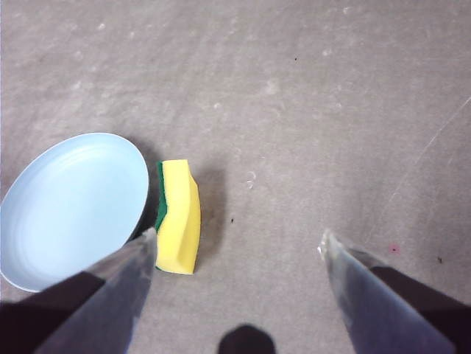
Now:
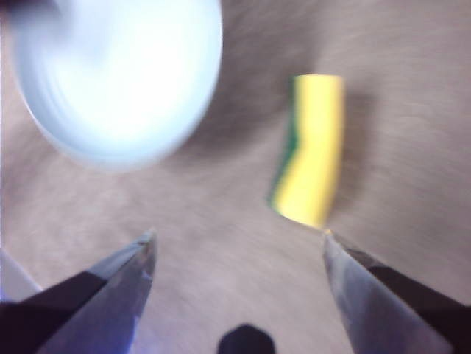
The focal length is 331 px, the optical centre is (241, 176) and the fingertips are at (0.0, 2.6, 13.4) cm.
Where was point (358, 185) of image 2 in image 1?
[218, 235]
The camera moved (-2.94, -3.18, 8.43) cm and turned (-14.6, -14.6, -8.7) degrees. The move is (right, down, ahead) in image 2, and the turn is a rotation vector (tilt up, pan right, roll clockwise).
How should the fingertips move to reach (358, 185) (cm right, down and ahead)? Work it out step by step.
In image 1: (218, 235)
Lens distortion: small
With the camera's turn undone = (218, 235) rotated by (14.6, 14.6, 8.7) degrees = (301, 152)
Parallax in x = 301 − 358 = -57 px
Pixels from centre = 301 − 241 = 60 px
Depth = (focal length × move right − pixels from centre × move ahead) ÷ parallax = (331 × (-2.94) − 60 × 8.43) ÷ (-57) = (-973.14 − 505.8) ÷ (-57) = -1478.94 ÷ (-57) = 25.9 cm
Right of the camera = (x − centre x) × depth ÷ focal length = (358 − 241) × 25.9 ÷ 331 = 9.2 cm
Down from the camera = (y − centre y) × depth ÷ focal length = (185 − 176) × 25.9 ÷ 331 = 0.7 cm
Offset = (right, down, depth) − fingertips = (9.2, 0.7, 25.9) − (0.0, 2.6, 13.4) = (9.2, -1.9, 12.5) cm
Would closing now pinch that exact spot? no
